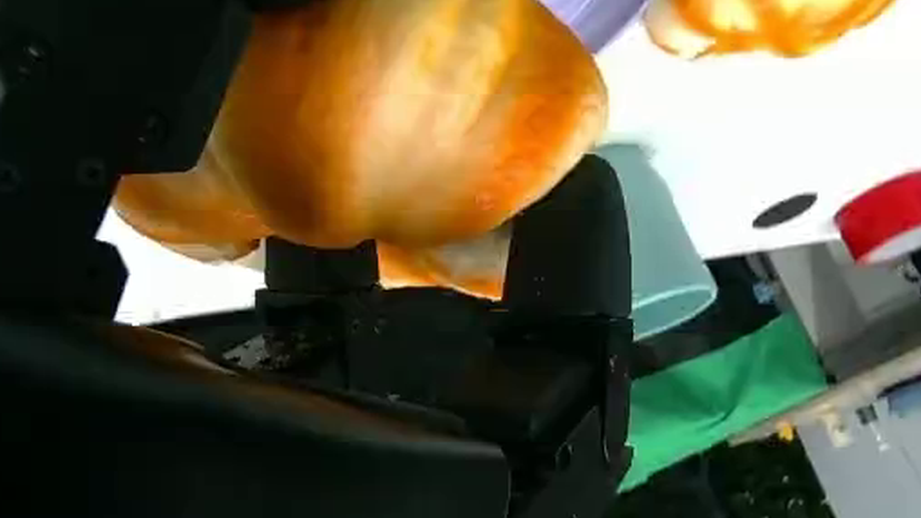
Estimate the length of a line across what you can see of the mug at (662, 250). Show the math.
True size ~ 10.3 cm
Opposite edges: (642, 148), (678, 324)
Size in the image = sqrt((678 - 642)**2 + (324 - 148)**2) = 180 px
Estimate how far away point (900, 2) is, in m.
0.352
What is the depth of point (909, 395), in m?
2.137
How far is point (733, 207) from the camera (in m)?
0.540
